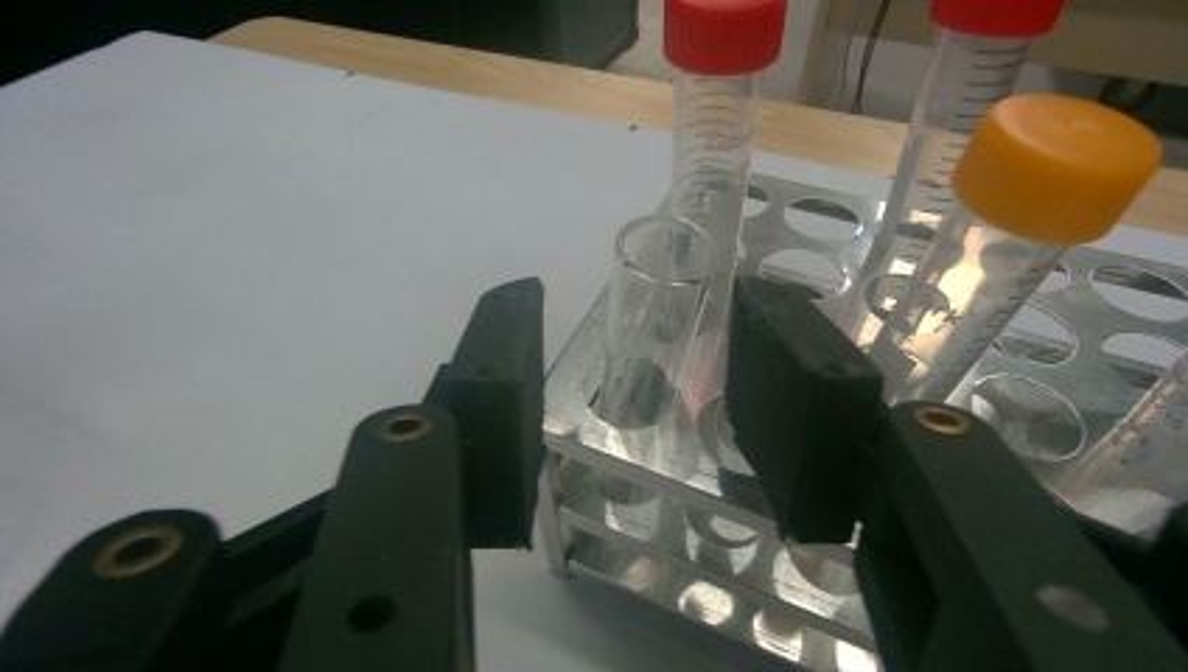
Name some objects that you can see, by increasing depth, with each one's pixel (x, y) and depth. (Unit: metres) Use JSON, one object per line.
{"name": "orange-capped plastic tube", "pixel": [1054, 169], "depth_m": 0.075}
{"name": "clear glass test tube", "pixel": [1043, 175], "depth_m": 0.076}
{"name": "clear glass test tube", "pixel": [1136, 474], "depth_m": 0.100}
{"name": "clear glass test tube", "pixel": [982, 46], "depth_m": 0.110}
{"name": "metal test tube rack", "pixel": [836, 620], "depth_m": 0.127}

